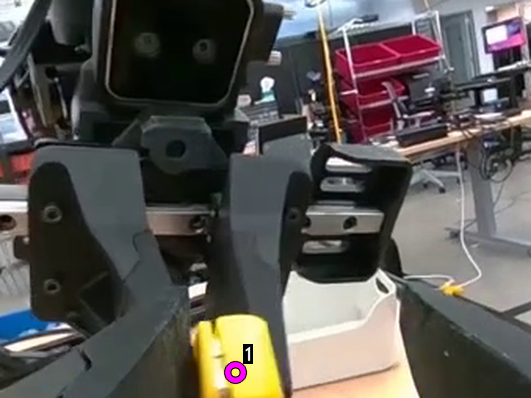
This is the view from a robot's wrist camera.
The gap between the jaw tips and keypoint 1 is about 0.019 metres.
